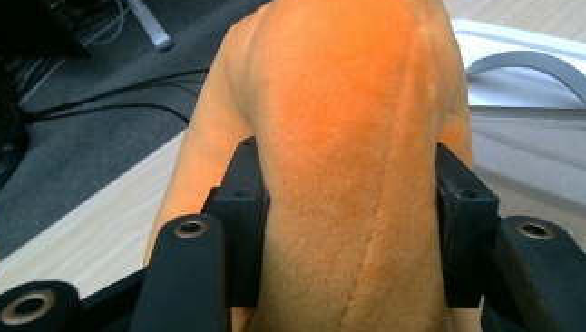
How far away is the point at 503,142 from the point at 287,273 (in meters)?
0.326

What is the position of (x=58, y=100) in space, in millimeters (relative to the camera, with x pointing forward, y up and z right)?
(1647, 272, -971)

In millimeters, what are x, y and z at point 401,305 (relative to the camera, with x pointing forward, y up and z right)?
(73, -26, 20)

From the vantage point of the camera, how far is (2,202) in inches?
54.73

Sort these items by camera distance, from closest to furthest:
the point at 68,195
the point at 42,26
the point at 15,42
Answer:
the point at 68,195 → the point at 42,26 → the point at 15,42

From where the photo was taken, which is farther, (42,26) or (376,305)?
(42,26)

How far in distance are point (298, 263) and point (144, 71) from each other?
1.701 m

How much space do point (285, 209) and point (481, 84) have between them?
365 millimetres

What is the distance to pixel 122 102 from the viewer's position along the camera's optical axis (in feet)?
5.029

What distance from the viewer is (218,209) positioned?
77mm

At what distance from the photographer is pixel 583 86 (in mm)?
313

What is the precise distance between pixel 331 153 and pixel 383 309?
0.098 feet

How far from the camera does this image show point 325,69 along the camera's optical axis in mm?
78

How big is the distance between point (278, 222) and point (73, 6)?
2332 millimetres

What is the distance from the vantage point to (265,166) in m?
0.080

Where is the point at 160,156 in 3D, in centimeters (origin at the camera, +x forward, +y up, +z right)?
(43.4, 1.0, -14.4)

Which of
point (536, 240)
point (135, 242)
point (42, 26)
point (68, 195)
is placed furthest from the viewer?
point (42, 26)

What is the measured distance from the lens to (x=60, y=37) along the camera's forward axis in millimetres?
1485

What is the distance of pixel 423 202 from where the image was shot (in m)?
0.077

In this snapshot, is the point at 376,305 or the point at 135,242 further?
the point at 135,242

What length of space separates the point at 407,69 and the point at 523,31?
0.405 m

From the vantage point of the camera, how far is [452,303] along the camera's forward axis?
0.265 feet
